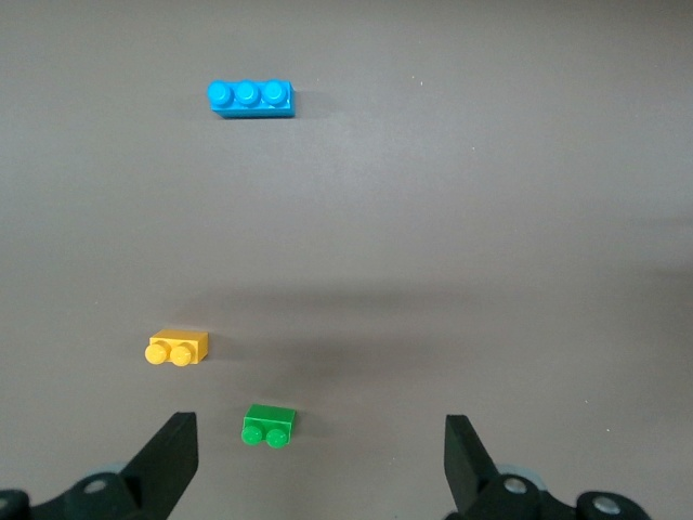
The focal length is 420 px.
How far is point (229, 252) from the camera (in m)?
0.554
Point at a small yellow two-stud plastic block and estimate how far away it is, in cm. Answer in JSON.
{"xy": [181, 347], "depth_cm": 52.5}
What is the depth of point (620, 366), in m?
0.569
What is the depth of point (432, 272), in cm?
55.5
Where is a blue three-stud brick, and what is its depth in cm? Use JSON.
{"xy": [246, 98], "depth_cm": 48.0}
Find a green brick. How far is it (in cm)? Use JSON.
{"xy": [265, 423], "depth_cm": 54.5}
